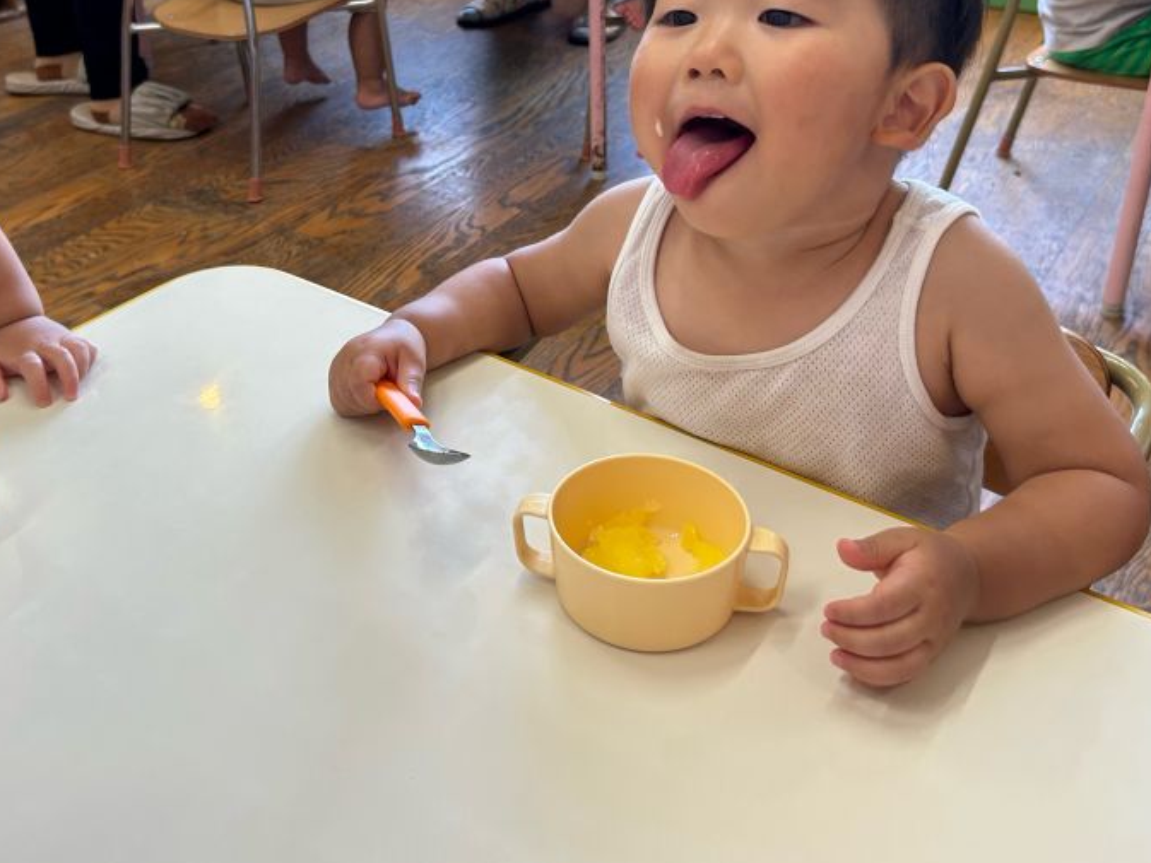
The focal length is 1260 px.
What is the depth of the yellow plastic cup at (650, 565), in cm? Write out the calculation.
Opposite edges: (514, 551), (789, 551)
True size ≈ 14.6 cm
Apparent size = 789 - 514 = 275 px
Distance from the camera = focal length × true size / apparent size = 1260 × 14.6 / 275 = 66.9 cm
